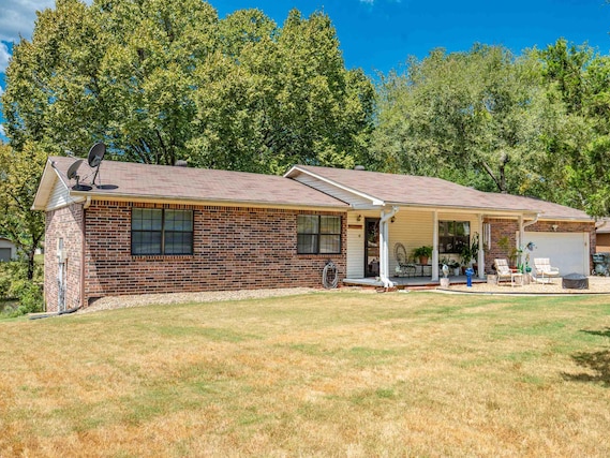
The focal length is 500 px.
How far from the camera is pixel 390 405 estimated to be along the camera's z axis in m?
4.97

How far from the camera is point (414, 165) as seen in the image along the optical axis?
31571mm

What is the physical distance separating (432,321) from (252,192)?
7.93 meters

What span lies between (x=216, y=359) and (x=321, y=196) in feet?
36.7

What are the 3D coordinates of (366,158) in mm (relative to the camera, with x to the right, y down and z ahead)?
(3867, -4475, 31519)

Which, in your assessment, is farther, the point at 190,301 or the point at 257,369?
the point at 190,301

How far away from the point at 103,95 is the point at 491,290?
20.2 m

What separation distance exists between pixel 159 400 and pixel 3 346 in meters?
4.63

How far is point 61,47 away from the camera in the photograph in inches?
1018

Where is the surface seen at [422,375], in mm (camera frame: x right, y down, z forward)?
(1422, 1770, 6003)

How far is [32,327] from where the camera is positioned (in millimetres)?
10190

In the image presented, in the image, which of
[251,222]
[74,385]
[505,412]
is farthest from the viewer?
[251,222]

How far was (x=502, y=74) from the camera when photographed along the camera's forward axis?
30101 millimetres

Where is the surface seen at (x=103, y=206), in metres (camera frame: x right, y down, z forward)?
(-5.23, -0.58, 12.95)

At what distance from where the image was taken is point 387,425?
4462mm

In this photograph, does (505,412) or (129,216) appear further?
(129,216)

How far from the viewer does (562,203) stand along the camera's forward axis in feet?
113

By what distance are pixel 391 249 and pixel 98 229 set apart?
10.6 meters

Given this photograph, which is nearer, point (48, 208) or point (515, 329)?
point (515, 329)

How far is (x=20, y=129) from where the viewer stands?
2824 cm

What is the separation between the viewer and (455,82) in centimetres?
2944

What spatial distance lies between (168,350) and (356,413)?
11.9 feet

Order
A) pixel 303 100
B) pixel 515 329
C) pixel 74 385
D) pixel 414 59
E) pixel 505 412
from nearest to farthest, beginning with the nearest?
pixel 505 412, pixel 74 385, pixel 515 329, pixel 303 100, pixel 414 59
